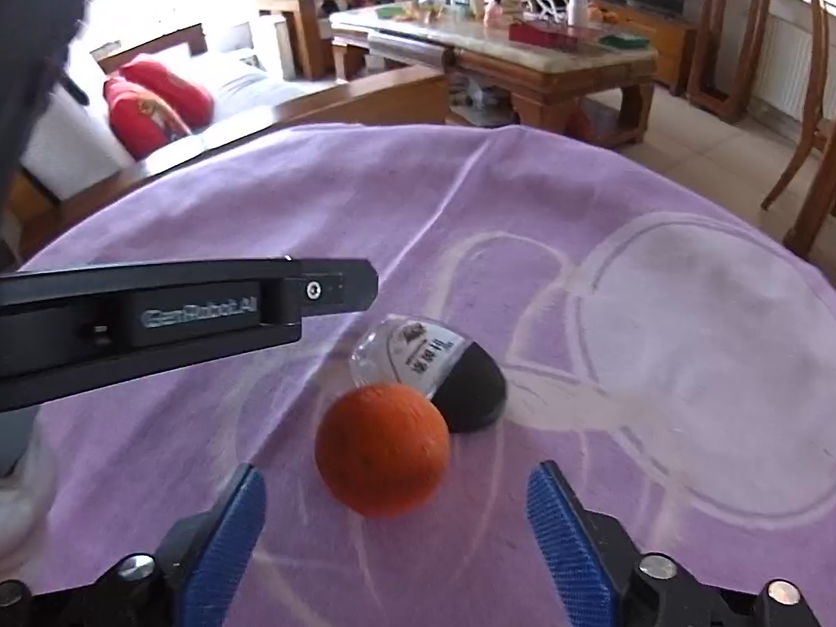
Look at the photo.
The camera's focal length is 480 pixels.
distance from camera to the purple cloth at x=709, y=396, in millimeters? 154 millimeters.
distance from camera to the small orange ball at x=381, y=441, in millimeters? 128 millimeters.
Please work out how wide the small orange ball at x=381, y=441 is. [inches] 1.5 inches.
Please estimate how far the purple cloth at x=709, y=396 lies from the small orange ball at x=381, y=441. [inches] 5.1 inches.
